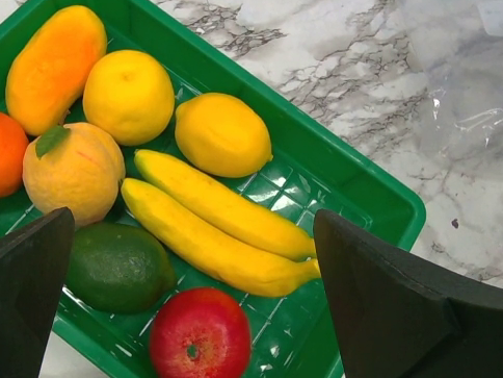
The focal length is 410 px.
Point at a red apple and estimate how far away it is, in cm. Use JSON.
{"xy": [199, 343], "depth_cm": 26.9}
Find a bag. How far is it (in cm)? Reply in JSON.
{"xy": [478, 90], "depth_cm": 44.7}
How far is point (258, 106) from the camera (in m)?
0.352
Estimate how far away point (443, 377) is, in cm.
6.8
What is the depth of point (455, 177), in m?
0.413
